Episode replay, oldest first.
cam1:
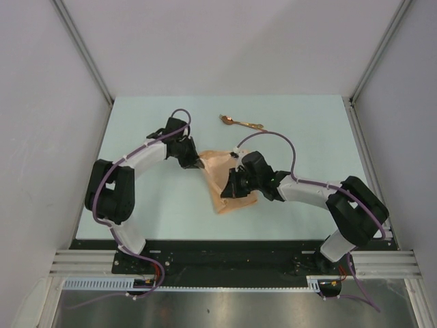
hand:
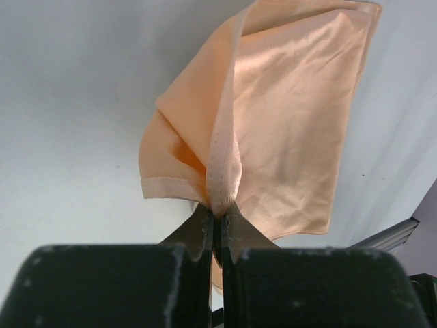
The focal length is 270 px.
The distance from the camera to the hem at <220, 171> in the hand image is 0.119 m.
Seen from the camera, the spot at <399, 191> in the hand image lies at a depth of 0.513 m.
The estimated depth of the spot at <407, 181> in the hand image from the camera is 0.509 m.
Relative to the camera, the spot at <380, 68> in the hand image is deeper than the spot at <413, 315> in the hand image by 0.249 m.
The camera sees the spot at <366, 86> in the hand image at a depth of 0.279 m.
